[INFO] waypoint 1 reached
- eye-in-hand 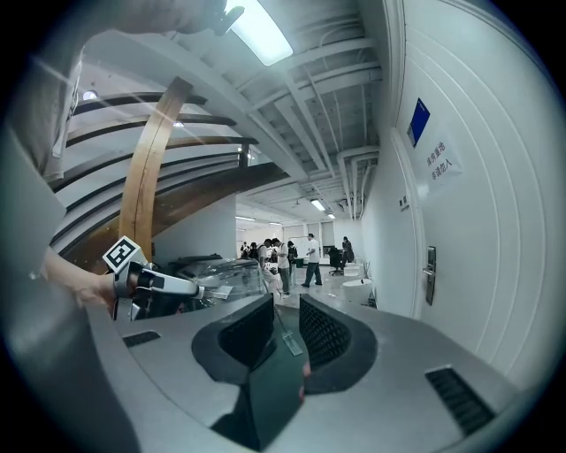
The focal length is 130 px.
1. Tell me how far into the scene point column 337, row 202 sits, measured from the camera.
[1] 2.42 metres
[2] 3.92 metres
2
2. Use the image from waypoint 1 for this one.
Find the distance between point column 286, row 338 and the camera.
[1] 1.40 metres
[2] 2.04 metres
1
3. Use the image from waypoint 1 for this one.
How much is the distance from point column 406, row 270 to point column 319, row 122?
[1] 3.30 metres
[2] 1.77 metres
2
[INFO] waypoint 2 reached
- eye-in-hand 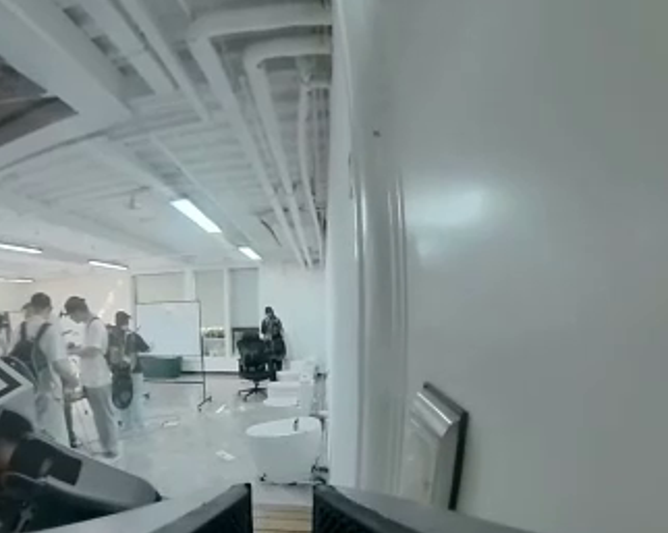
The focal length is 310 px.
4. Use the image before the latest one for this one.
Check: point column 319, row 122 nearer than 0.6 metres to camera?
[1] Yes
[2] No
2
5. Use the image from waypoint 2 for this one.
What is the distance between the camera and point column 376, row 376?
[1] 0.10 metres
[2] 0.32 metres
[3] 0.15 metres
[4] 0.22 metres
2
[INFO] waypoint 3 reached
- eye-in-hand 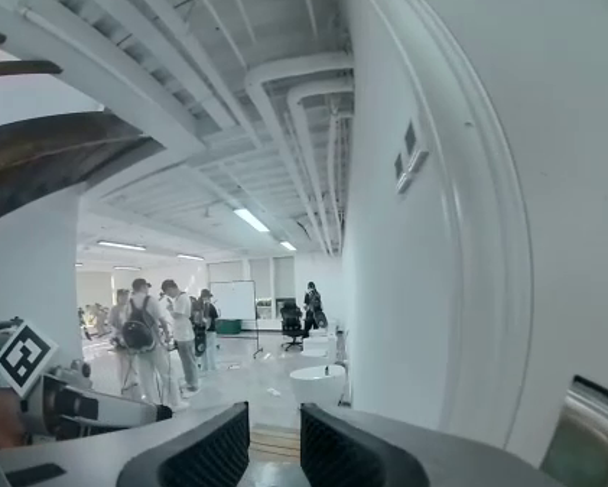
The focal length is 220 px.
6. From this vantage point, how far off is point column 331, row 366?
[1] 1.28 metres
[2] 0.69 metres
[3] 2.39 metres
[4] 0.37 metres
3
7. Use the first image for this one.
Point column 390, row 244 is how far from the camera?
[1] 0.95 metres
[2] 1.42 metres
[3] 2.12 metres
2
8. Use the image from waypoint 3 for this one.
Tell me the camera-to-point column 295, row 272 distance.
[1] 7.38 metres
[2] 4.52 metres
2
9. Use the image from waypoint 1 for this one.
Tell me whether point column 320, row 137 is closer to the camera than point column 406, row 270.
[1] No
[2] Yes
1
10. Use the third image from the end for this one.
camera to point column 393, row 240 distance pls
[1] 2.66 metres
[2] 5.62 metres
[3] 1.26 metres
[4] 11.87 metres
3
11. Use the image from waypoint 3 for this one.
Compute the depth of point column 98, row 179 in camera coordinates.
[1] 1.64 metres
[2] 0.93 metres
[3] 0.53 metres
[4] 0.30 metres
1
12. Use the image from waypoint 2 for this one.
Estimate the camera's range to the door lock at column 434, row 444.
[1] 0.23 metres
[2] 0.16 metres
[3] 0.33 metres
2
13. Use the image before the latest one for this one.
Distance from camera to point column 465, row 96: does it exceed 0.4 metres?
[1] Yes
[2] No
2
